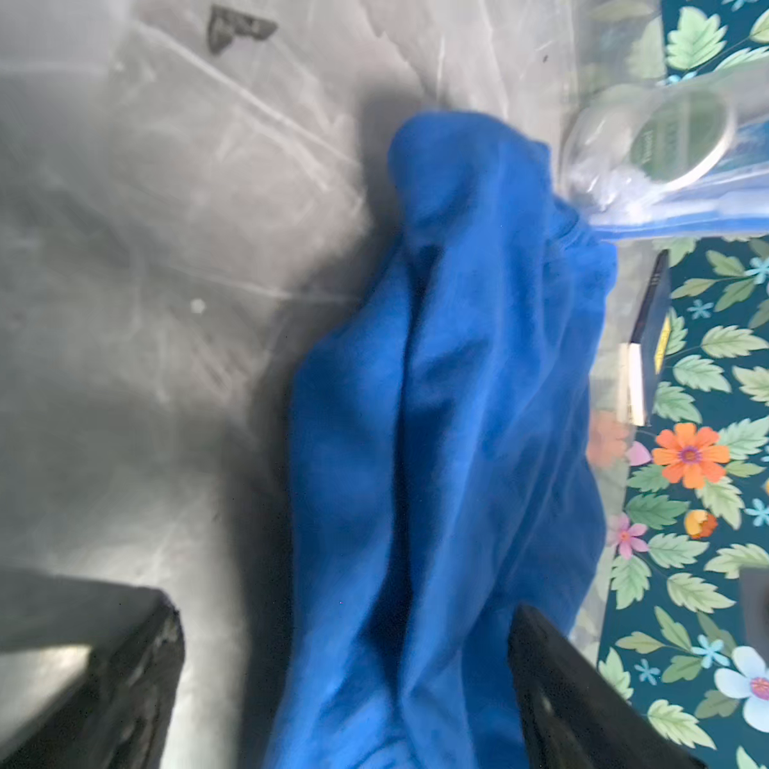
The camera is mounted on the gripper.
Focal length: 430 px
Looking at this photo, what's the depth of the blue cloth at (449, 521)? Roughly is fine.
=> 113 mm
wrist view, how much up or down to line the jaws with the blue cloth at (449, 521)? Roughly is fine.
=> up 8 mm
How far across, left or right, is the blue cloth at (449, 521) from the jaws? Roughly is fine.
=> right 27 mm
